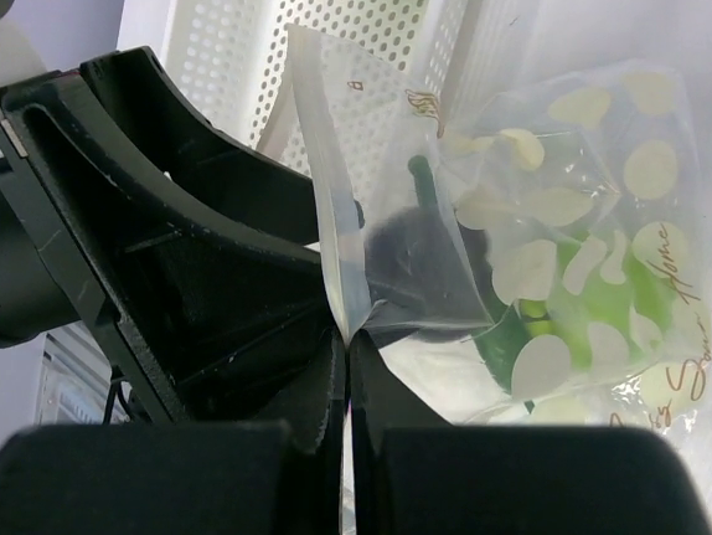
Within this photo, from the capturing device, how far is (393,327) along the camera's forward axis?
0.520 feet

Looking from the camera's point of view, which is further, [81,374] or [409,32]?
[81,374]

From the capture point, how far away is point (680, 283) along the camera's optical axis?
0.27m

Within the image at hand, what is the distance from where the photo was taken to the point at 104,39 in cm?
59.6

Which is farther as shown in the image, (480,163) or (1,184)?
(480,163)

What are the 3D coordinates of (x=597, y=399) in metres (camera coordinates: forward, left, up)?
(0.270, -0.136, -0.074)

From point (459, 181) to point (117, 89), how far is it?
0.667 feet

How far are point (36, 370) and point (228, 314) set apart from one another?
27.84 inches

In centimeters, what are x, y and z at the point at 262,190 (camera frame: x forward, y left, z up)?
(22.0, 4.2, 3.5)

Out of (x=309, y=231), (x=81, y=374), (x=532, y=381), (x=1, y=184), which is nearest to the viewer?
(x=1, y=184)

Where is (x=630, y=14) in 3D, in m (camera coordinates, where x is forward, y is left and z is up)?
(0.302, -0.171, 0.157)

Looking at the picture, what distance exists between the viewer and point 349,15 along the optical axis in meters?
0.40

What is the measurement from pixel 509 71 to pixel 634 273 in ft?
0.55

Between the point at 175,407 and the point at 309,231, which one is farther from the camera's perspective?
the point at 309,231

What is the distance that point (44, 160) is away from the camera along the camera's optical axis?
11.8 cm

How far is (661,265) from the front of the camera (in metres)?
0.27

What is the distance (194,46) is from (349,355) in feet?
1.27

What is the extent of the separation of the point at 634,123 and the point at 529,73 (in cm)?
7.9

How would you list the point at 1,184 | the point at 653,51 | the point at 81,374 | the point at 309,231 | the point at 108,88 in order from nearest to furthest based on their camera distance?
the point at 1,184, the point at 108,88, the point at 309,231, the point at 653,51, the point at 81,374

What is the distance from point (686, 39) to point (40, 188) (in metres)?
0.34

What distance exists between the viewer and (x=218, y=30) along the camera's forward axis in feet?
1.39

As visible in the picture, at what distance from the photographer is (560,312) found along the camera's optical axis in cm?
26.4

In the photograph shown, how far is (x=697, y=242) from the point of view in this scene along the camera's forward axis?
278 millimetres
